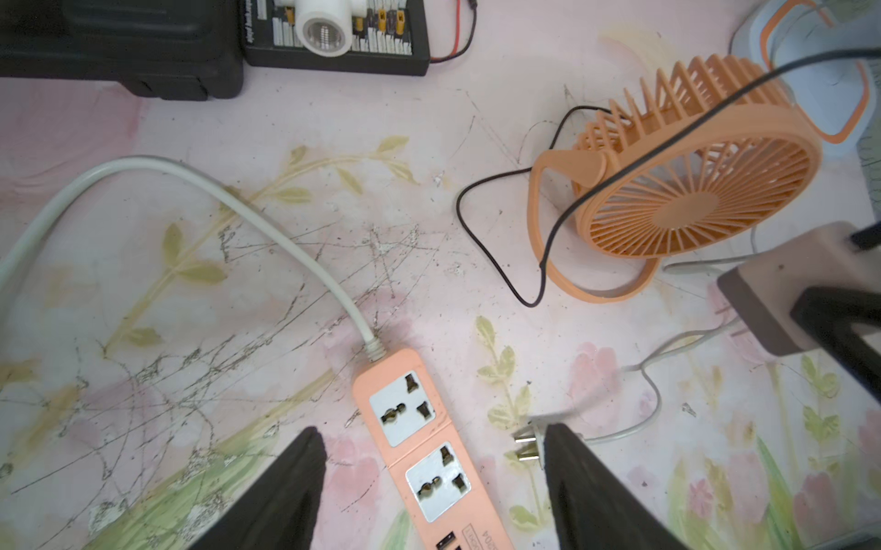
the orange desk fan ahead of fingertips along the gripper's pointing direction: 12.4 centimeters
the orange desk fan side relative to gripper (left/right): right
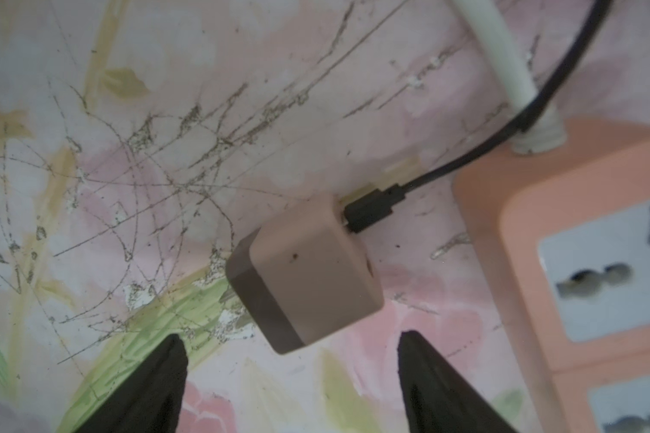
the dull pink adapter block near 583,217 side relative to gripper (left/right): right
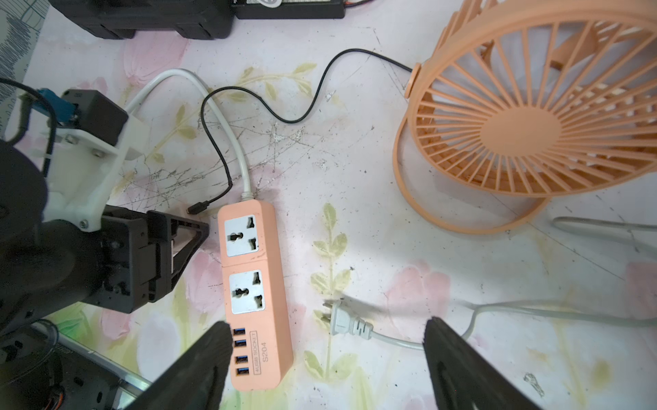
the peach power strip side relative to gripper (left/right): left
